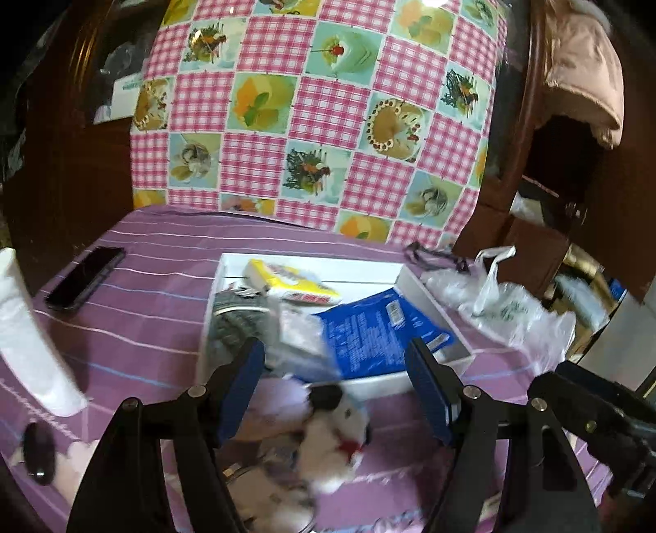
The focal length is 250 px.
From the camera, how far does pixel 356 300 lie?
342 mm

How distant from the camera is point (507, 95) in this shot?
365mm

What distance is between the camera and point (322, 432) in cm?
13.7

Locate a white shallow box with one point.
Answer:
(435, 306)

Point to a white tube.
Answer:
(29, 332)

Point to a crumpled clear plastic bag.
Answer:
[513, 312]

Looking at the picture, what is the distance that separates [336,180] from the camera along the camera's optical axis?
45.4cm

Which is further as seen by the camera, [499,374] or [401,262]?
[401,262]

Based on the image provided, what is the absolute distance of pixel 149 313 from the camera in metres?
0.232

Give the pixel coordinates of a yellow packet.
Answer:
(287, 281)

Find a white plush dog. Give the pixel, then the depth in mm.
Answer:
[332,435], 136 mm

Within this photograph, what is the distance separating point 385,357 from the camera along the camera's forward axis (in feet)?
0.718

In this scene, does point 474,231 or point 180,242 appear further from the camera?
point 474,231

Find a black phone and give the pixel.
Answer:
(84,277)

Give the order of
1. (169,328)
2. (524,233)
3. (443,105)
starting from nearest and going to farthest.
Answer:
1. (169,328)
2. (443,105)
3. (524,233)

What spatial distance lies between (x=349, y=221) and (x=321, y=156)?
149mm

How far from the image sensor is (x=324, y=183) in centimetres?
45.7

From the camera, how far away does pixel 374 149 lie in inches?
16.33

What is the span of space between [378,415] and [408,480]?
69mm

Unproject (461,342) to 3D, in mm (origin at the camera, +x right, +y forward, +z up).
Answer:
(143, 250, -76)

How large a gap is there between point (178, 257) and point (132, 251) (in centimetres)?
9.7

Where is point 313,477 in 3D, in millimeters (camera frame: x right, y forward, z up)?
(-12, 117, -124)

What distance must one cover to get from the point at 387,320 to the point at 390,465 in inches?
5.86
